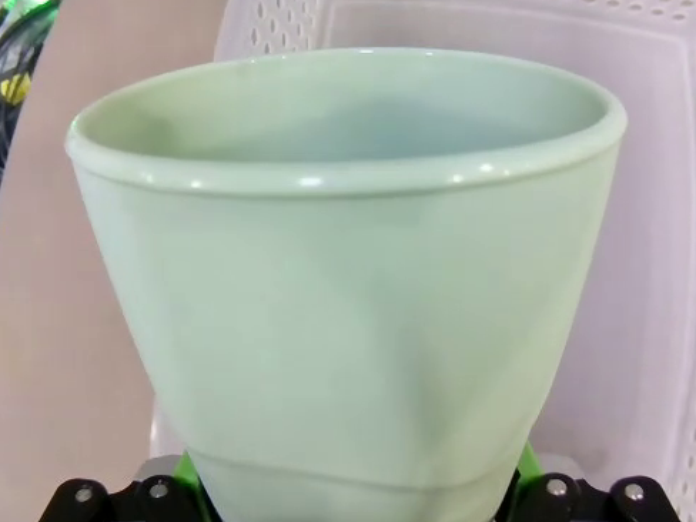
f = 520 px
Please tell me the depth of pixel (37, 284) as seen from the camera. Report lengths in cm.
Depth: 26.3 cm.
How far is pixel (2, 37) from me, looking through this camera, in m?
0.455 m.
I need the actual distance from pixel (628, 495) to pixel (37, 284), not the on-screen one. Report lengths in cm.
29.6 cm
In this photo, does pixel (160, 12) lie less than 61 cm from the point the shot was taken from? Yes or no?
yes
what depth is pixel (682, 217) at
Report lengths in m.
It's 0.204 m away.
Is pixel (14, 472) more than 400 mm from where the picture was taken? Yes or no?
no
